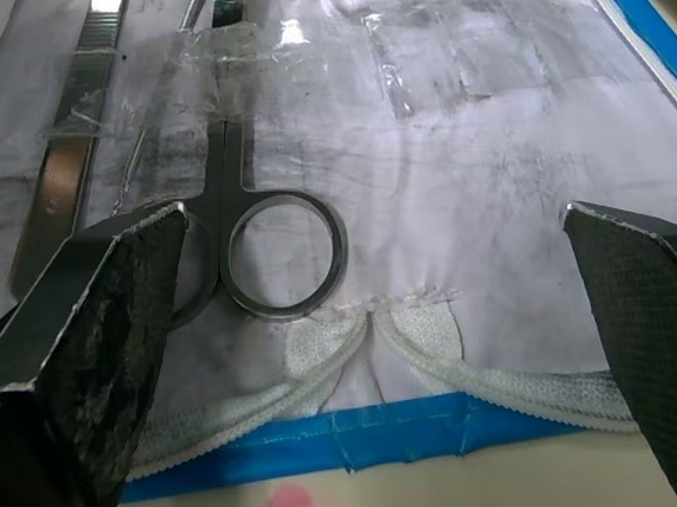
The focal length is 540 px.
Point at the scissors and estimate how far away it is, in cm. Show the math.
Position in the image: (225, 204)
Opposite edges: (189, 220), (345, 233)
Apparent size = √((345 − 189)² + (233 − 220)²) = 157 px
True size ≈ 2.9 cm
Distance from the camera = focal length × true size ÷ apparent size = 540 × 2.9 ÷ 157 = 10.0 cm
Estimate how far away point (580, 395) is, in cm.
7.9
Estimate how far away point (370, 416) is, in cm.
8.2
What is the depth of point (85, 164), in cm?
10.8
